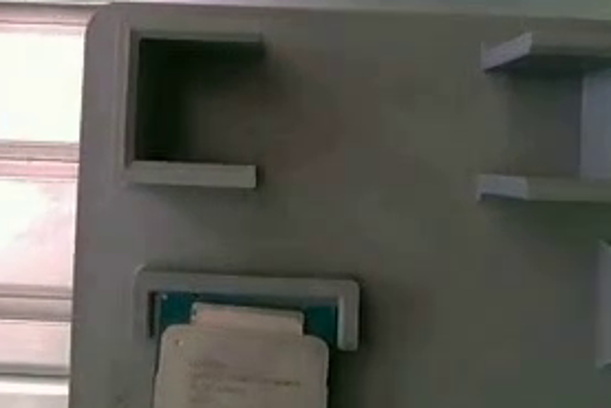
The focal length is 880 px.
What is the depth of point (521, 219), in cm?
23.6
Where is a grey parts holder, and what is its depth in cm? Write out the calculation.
Location: (607, 73)
Edge pixels: (573, 201), (578, 32)
Size in pixels = sqrt((578 - 573)^2 + (201 - 32)^2) = 169 px
Real size: about 3.9 cm
Depth = focal length * real size / size in pixels = 880 * 3.9 / 169 = 20.3 cm
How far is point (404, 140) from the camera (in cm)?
23.7
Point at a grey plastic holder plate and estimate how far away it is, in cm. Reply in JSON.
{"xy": [367, 117], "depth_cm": 23.7}
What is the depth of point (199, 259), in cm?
23.6
